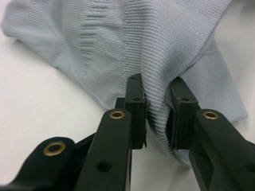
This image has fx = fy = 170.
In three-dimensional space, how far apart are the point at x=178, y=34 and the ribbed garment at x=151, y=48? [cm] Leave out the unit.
1.9
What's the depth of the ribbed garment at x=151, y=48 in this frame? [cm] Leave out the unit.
9.8
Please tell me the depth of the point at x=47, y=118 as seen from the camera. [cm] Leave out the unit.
15.2
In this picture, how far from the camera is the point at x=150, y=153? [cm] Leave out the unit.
12.3
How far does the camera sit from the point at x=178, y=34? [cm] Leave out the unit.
10.0
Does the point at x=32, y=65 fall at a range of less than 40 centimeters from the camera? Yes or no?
yes
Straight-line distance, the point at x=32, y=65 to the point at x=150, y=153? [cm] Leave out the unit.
15.6
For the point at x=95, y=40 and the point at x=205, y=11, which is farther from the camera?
point at x=95, y=40
